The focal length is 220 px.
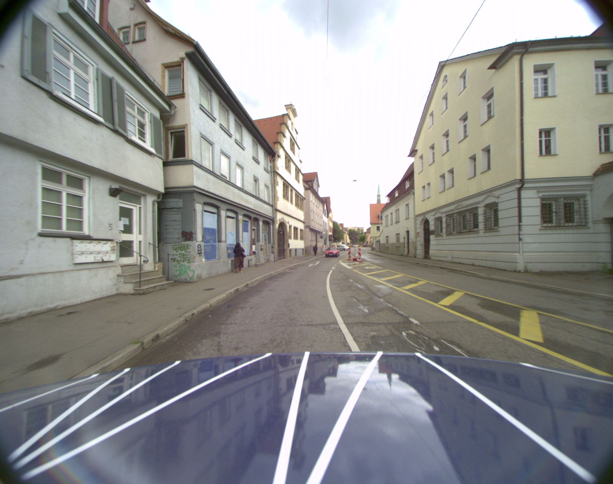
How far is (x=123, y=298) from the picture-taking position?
6.49 m

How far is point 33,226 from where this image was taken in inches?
184

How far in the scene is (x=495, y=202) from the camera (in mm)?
11982

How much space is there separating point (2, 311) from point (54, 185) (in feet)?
9.41

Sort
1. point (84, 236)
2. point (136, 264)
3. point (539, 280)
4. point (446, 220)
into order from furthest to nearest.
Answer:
1. point (446, 220)
2. point (539, 280)
3. point (136, 264)
4. point (84, 236)

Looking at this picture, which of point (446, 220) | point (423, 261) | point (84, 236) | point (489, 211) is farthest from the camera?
point (423, 261)

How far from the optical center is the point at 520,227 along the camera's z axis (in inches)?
416

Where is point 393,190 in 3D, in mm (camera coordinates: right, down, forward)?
(12290, -7658, 30764)

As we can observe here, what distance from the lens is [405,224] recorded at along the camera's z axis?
84.6 feet

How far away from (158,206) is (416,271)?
45.4 feet

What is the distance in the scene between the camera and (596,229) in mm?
10139

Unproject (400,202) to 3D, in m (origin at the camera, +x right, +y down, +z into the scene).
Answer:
(11.90, -5.38, 27.52)

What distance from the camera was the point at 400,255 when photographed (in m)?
27.3

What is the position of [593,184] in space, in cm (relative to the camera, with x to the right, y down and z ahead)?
(1345, -281, 1014)

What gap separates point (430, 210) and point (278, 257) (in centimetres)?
1427

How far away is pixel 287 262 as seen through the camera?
64.0 ft

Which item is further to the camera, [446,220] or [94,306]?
[446,220]

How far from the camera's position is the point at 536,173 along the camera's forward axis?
10.3m

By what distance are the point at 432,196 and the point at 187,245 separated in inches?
783

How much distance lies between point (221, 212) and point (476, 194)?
596 inches

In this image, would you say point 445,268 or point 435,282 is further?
point 445,268

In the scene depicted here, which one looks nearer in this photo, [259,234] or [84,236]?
[84,236]

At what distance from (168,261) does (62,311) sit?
3.49m
